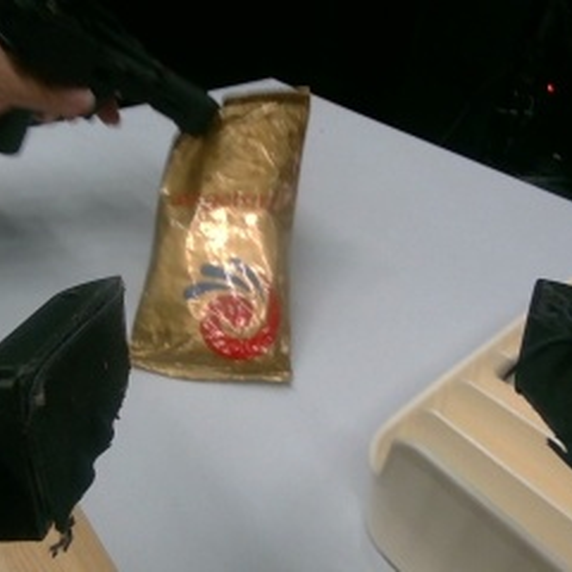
* **the brown wrapper major axis length:** 7.0 in
* **required jaw opening for the brown wrapper:** 3.2 in
* **the brown wrapper range from camera:** 11.7 in
